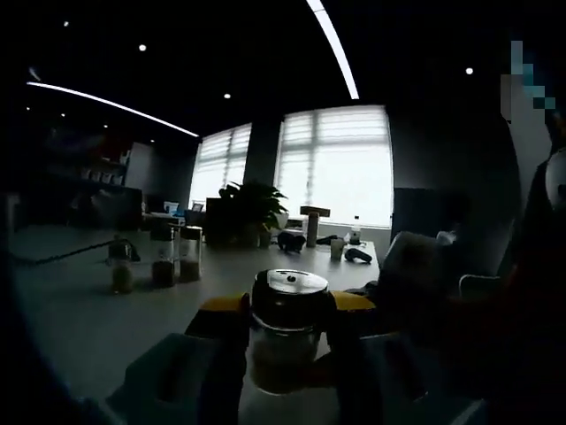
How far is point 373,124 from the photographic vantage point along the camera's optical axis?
7.166ft

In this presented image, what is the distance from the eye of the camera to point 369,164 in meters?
2.197

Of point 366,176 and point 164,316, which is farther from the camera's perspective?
point 366,176

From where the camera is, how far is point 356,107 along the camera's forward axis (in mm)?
2309

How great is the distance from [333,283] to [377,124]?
8.049ft

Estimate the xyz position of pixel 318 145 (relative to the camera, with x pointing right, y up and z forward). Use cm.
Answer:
(42.7, 95.8, 255.8)

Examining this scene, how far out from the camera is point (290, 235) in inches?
37.23

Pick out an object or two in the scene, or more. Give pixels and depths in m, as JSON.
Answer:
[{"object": "potted plant", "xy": [253, 209], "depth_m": 0.972}, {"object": "bottle", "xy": [287, 323], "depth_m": 0.092}]

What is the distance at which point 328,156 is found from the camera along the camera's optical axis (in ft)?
8.131

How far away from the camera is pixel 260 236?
967 millimetres

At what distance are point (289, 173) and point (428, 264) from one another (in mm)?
2688

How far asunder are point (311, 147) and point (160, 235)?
258.7 centimetres

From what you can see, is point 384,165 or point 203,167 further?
point 203,167

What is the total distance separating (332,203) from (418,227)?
3.768ft

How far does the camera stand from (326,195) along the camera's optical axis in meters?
2.448

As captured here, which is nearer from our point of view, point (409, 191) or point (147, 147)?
point (409, 191)

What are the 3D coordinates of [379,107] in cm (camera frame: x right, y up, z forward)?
(130.0, 149.6, 214.2)

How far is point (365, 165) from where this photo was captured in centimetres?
222.1
